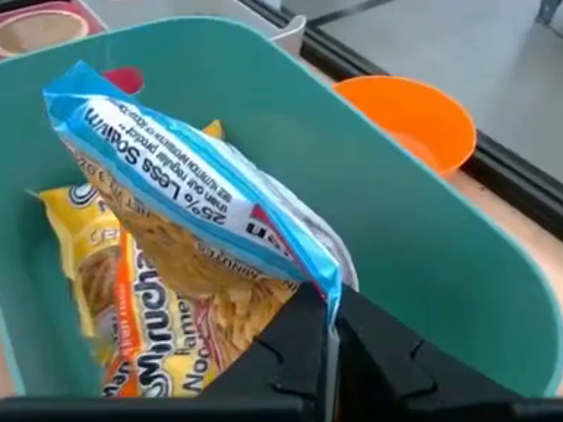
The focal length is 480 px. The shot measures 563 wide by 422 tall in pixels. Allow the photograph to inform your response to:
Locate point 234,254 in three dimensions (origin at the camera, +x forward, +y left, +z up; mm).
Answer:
(102, 10, -9)

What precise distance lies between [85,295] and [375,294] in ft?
0.521

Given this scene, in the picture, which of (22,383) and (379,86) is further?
(379,86)

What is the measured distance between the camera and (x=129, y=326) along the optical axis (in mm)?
221

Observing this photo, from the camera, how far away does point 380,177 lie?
0.742ft

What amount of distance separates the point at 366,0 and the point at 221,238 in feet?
9.136

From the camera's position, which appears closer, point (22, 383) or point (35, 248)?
point (22, 383)

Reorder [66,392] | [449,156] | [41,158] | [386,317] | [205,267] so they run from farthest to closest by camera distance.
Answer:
1. [449,156]
2. [41,158]
3. [66,392]
4. [205,267]
5. [386,317]

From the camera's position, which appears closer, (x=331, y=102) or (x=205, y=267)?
(x=205, y=267)

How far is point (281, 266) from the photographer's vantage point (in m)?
0.097

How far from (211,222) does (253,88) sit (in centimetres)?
20.8

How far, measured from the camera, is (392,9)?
2.549 meters

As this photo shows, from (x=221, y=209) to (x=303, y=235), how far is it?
0.058ft

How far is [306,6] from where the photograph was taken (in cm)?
250.9

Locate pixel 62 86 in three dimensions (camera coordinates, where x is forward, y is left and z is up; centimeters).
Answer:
(11.8, 5.5, 3.1)

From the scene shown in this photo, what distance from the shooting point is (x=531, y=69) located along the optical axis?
2183mm

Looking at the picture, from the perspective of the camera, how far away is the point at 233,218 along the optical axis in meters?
0.097

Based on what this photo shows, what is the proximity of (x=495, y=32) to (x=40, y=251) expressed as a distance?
2615mm

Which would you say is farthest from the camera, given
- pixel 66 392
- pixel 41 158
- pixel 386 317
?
pixel 41 158

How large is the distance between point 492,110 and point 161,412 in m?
2.165

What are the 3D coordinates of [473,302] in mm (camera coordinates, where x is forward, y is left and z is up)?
(195, -79, -38)

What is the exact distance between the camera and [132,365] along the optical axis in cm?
21.3

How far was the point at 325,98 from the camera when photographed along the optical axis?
0.795ft
